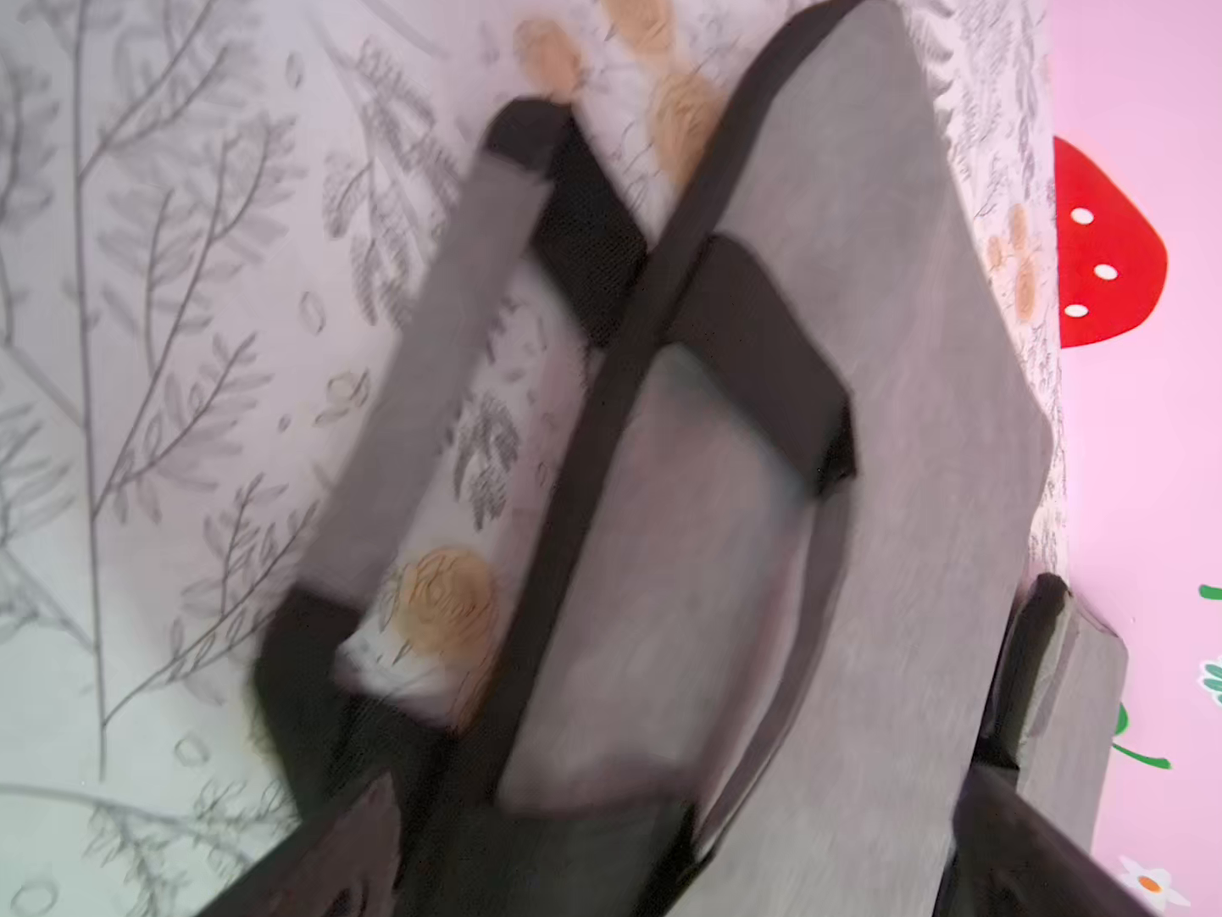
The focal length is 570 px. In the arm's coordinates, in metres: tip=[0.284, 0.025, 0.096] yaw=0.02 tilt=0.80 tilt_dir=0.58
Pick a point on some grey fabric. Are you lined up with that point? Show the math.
Grey fabric: pixel (372, 502)
Spot straight below the gripper: (541, 683)
Gap right in the image ≈ -0.026 m
Gap up in the image ≈ 0.039 m
Image right, in the arm's axes = (cos(yaw), sin(yaw)) = (cos(0.02), sin(0.02)) = (1.000, 0.020)
Image up, in the arm's axes = (-sin(yaw), cos(yaw)) = (-0.020, 1.000)
Move = gap right × image right + gap up × image up = -0.026 × (1.000, 0.020) + 0.039 × (-0.020, 1.000) = (-0.027, 0.038) m
Target = tip + move = (0.284, 0.025) + (-0.027, 0.038) = (0.257, 0.063) m
Length of the move = √((-0.027)² + 0.038²) = 0.047 m
Lined up (within 0.02 m)? 0.047 ≥ 0.02, so no
